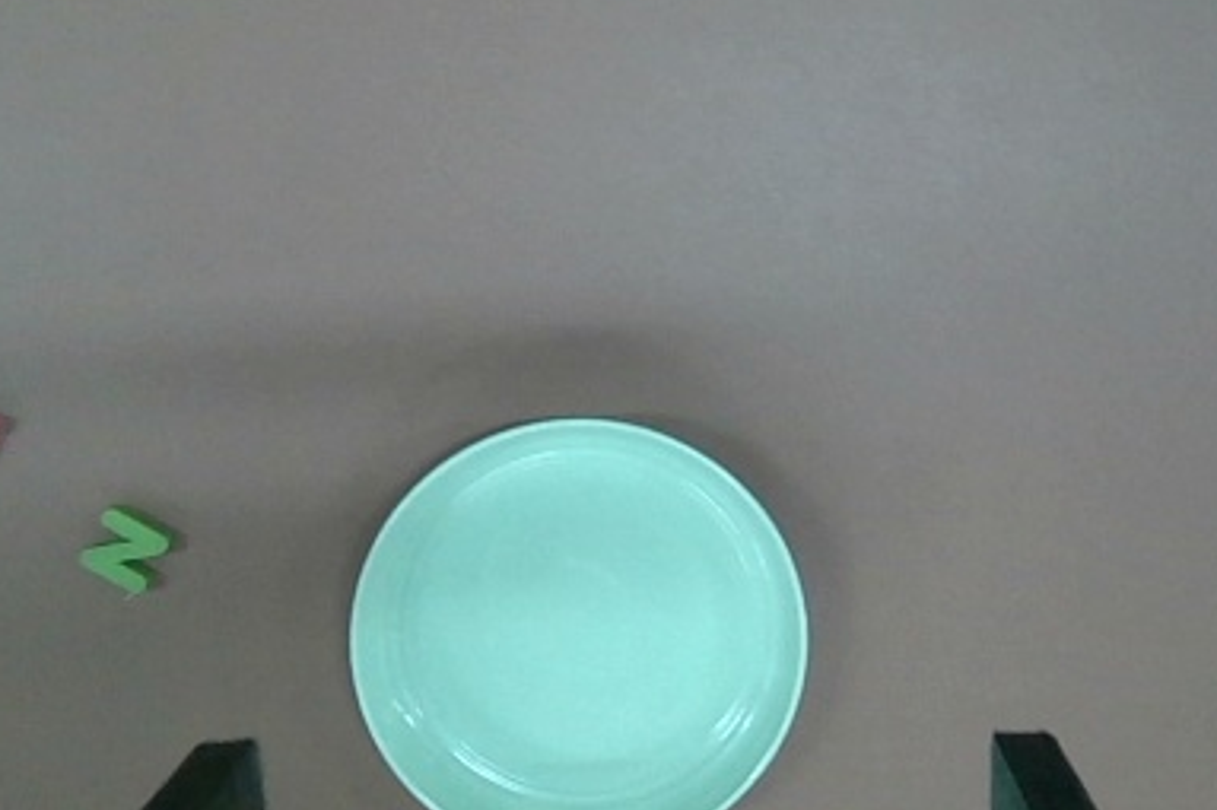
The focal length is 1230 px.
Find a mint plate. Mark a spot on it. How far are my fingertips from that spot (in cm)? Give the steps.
Where the fingertips would meet: at (628, 757), depth ≈ 16.4 cm
Mint plate: at (579, 640), depth ≈ 55.4 cm
Forward = object depth − fingertip depth = 55.4 − 16.4 = 39.0 cm
Right of the fingertips ≈ -4.8 cm
Down from the fingertips ≈ 8.9 cm
Distance = √(forward² + right² + down²) = √(39.0² + (-4.8)² + 8.9²) = 40.3 cm
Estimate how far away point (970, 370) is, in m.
0.56
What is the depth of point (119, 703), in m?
0.55
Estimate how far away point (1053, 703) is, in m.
0.57
